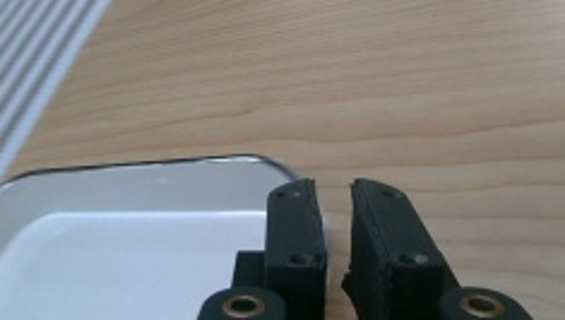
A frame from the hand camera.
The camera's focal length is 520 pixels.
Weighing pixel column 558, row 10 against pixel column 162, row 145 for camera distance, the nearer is pixel column 558, row 10.
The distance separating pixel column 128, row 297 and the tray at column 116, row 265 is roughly 0.6 inches.
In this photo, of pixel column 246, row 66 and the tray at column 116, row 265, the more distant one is pixel column 246, row 66.
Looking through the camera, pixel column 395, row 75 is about 7.6 inches away.
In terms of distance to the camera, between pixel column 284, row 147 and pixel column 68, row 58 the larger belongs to pixel column 68, row 58.
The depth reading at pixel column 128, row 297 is 6.8 inches.
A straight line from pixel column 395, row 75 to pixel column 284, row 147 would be 1.9 inches long.
